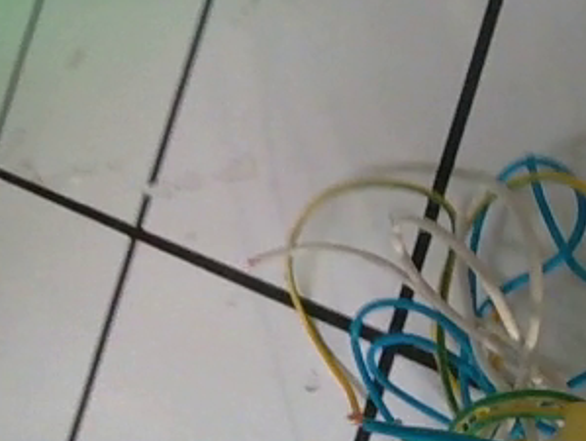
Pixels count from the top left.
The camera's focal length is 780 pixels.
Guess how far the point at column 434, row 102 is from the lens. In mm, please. The depth is 195 millimeters.
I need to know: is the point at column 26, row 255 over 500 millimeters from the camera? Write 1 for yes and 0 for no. 0
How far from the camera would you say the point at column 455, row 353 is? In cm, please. Around 18 centimeters.
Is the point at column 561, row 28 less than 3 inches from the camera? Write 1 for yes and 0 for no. 0
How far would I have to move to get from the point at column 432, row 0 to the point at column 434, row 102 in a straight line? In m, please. Around 0.03 meters, point to point.
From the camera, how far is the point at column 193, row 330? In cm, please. About 23 centimeters from the camera.
